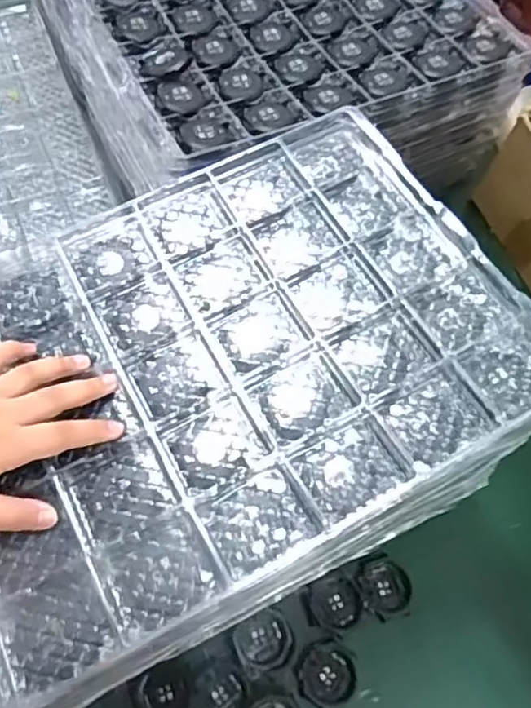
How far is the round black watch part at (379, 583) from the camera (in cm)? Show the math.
Edge pixels: (370, 556), (395, 616)
True size ≈ 6.1 cm
Size in pixels = √((395 − 370)² + (616 − 556)²) = 65 px
Focal length ≈ 630 px
Depth = focal length × true size ÷ size in pixels = 630 × 6.1 ÷ 65 = 59.1 cm
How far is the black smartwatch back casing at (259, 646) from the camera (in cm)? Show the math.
Edge pixels: (235, 653), (291, 631)
True size ≈ 5.2 cm
Size in pixels = √((291 − 235)² + (653 − 631)²) = 60 px
Depth = focal length × true size ÷ size in pixels = 630 × 5.2 ÷ 60 = 54.6 cm
